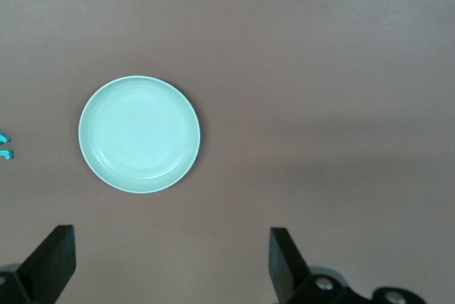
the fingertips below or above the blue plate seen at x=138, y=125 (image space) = below
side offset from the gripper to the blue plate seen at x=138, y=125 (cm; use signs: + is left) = 8
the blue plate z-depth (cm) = 56
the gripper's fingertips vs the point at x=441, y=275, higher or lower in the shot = higher
